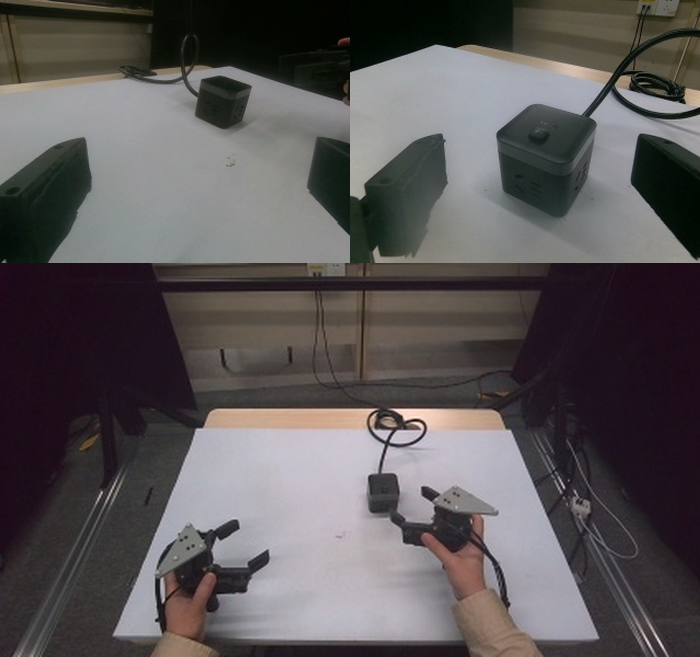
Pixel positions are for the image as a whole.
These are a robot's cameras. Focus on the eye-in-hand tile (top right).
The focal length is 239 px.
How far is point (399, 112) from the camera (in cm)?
31.9
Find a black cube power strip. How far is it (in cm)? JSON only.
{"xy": [547, 158], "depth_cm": 15.1}
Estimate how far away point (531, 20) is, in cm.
153.8
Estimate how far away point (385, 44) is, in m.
0.77
